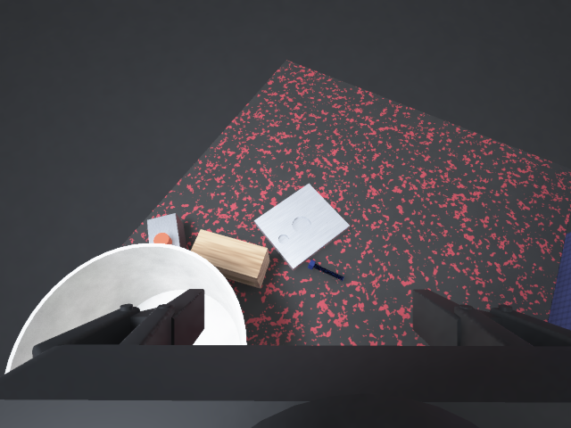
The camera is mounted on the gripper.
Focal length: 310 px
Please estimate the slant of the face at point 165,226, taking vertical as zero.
90 deg.
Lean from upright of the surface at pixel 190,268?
9 deg.
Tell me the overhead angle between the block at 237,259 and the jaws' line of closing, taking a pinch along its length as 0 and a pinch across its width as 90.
17 deg.
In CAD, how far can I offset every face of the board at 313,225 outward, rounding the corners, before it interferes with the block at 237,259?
0.018m.
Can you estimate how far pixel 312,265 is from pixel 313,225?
0.065m.
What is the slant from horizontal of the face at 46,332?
82 deg.
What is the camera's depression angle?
63 deg.
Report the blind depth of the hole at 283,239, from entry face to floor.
0.005m.
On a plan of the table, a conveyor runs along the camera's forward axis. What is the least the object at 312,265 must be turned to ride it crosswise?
26 deg.
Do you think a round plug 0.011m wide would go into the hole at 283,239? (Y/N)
Y.
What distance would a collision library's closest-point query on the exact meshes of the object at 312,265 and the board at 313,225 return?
0.005m.
